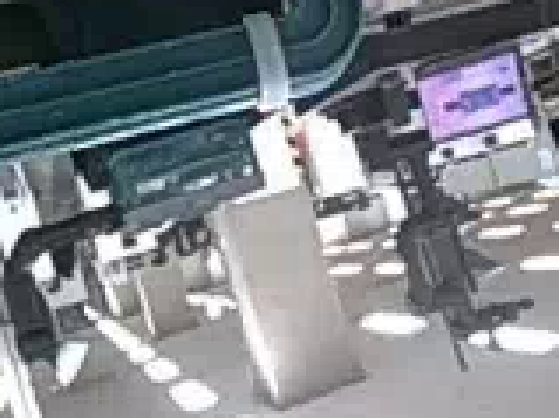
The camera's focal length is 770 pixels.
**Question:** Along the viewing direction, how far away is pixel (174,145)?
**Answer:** 2.44 m

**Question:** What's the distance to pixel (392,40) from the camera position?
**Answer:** 2.01 m

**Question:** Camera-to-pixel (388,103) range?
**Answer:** 2.20 m

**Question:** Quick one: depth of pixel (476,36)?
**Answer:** 2.09 m

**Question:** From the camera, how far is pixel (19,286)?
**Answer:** 2.66 m

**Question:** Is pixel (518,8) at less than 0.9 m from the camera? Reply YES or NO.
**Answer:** NO

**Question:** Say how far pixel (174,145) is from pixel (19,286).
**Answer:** 0.77 m

